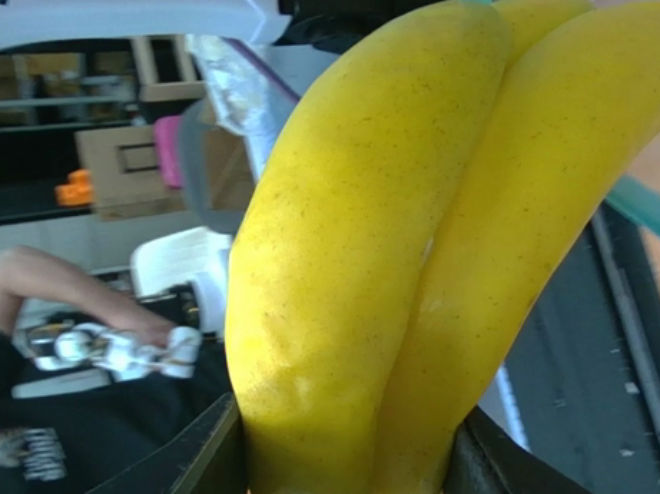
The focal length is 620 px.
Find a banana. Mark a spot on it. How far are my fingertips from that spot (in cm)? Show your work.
Where the fingertips would meet: at (341, 402), depth ≈ 14.9 cm
Banana: at (371, 153), depth ≈ 10.5 cm
Forward = object depth - fingertip depth = 10.5 - 14.9 = -4.4 cm
Right of the fingertips ≈ 0.5 cm
Down from the fingertips ≈ -4.8 cm
Total distance = sqrt(forward^2 + right^2 + down^2) = sqrt((-4.4)^2 + 0.5^2 + (-4.8)^2) = 6.5 cm
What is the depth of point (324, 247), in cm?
10.7
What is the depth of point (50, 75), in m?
3.224
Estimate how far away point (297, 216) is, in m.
0.109
